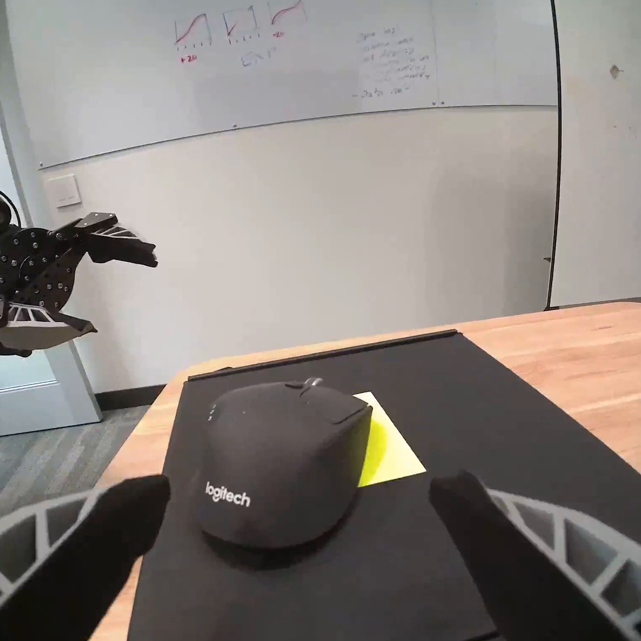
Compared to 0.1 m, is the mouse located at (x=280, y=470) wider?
No
